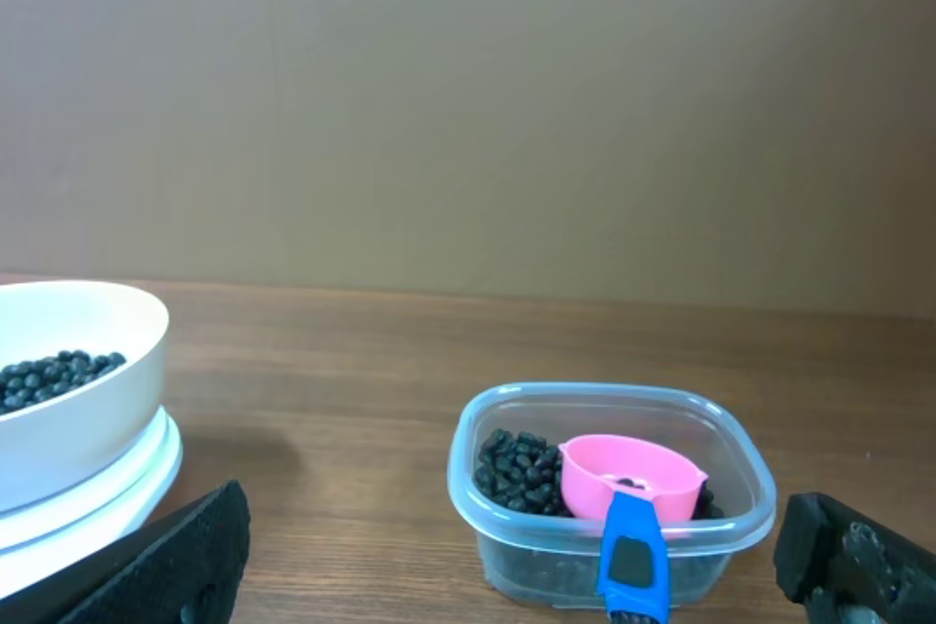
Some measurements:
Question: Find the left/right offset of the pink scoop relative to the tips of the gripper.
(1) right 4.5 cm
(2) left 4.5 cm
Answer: (1) right 4.5 cm

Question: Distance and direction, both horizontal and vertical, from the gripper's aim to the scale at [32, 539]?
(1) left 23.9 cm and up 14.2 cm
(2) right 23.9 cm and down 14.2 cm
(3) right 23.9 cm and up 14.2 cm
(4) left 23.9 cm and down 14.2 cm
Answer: (4) left 23.9 cm and down 14.2 cm

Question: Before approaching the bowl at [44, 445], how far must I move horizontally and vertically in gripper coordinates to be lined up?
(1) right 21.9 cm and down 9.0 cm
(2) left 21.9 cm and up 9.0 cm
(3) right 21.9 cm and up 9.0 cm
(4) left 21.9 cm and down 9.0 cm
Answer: (4) left 21.9 cm and down 9.0 cm

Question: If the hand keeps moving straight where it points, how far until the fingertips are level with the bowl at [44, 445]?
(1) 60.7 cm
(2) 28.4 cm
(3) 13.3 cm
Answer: (3) 13.3 cm

